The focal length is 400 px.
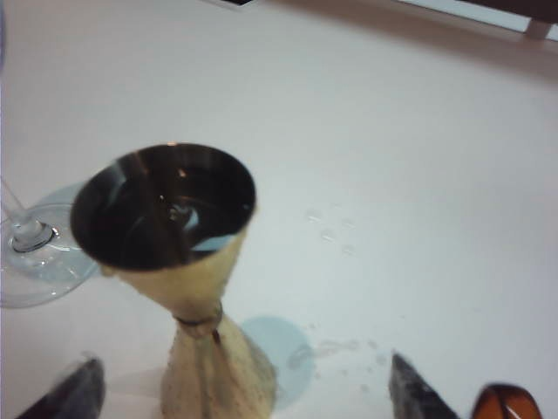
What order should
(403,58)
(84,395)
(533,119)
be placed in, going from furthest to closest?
(403,58) → (533,119) → (84,395)

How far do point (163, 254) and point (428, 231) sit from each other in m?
0.190

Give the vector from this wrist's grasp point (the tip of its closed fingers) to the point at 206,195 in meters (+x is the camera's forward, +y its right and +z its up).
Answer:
(0.012, -0.012, 0.041)

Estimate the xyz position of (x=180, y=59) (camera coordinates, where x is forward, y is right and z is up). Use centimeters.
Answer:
(39.7, -10.3, 14.8)

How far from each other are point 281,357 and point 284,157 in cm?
15.2

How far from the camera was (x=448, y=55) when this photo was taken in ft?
1.365

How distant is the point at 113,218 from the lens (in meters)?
0.099

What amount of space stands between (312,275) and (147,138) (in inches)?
6.87

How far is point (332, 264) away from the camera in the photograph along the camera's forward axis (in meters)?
0.232

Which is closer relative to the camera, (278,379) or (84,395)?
(84,395)

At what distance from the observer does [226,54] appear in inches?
15.98

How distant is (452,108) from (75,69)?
349 millimetres

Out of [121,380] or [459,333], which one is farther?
[459,333]

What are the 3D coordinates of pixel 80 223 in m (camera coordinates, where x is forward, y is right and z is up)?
(0.090, -0.046, -0.003)

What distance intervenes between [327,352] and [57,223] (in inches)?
6.90

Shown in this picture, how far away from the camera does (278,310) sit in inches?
8.30

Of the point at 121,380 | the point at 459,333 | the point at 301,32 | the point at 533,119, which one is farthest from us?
the point at 301,32

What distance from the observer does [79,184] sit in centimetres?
27.2

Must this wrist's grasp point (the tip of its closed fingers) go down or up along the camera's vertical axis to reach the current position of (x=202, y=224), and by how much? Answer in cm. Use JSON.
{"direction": "up", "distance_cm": 3.3}

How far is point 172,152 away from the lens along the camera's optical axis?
10.7 centimetres

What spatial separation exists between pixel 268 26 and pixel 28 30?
0.866ft

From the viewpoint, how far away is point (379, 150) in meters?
0.306

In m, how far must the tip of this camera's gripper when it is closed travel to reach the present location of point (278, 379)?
0.100

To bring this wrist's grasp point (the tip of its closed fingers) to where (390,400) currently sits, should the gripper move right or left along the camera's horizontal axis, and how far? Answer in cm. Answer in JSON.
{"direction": "right", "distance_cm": 5.7}

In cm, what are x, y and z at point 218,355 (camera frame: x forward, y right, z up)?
(14.0, -2.3, -5.2)

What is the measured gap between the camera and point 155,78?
0.370 m

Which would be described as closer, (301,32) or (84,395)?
(84,395)
